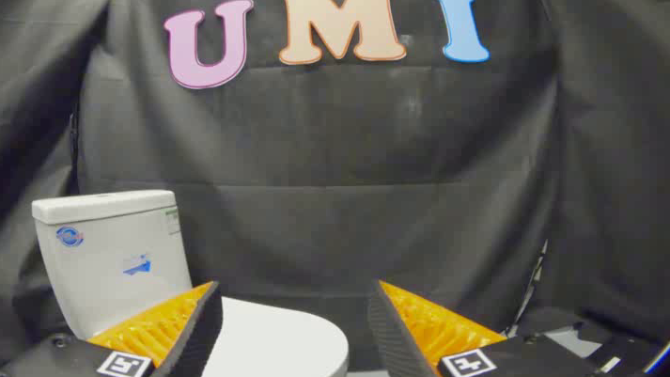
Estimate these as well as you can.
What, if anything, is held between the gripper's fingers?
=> The gripper isn't holding anything.
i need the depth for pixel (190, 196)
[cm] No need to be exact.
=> 81 cm
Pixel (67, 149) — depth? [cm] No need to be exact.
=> 71 cm
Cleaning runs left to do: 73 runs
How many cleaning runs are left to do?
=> There are 73 cleaning runs left to do.
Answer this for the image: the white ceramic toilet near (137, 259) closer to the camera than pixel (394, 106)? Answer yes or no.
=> Yes
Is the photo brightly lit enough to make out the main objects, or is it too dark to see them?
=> It is lit well enough to make out the main objects clearly.
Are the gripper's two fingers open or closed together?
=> The two fingers are open, with a gap between them.
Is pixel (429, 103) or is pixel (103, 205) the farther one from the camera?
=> Pixel (429, 103)
